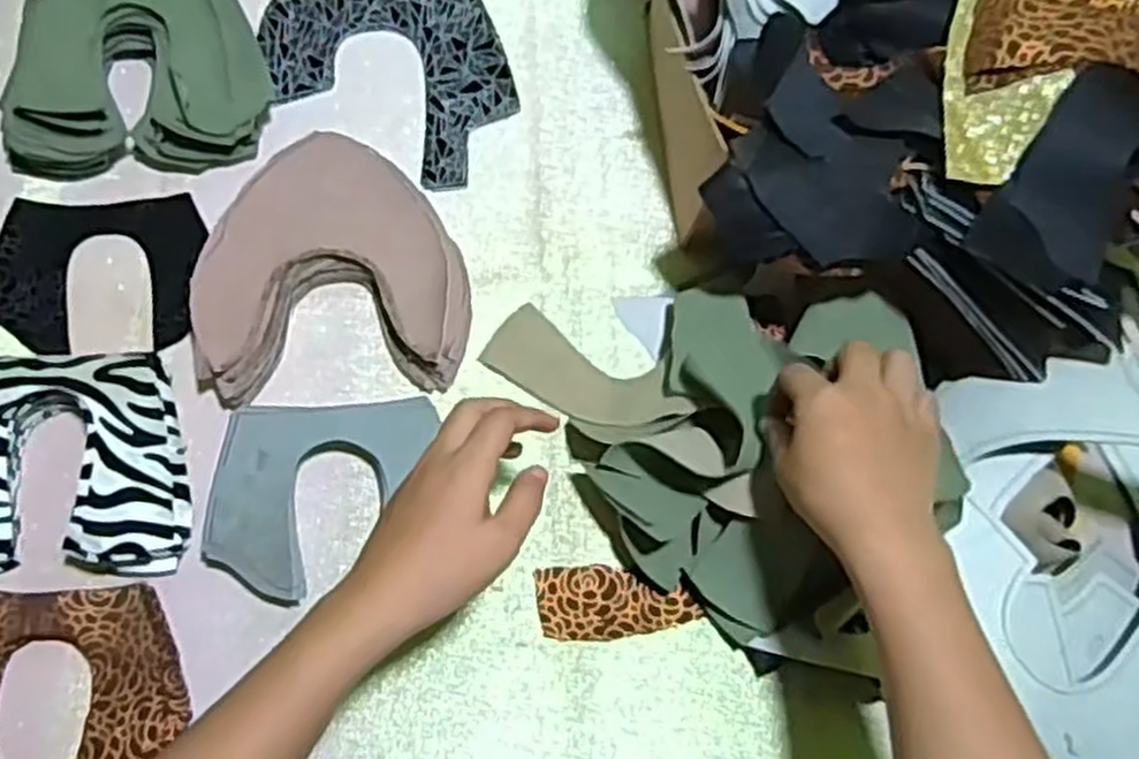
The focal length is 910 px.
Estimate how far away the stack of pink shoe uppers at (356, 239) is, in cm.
61.2
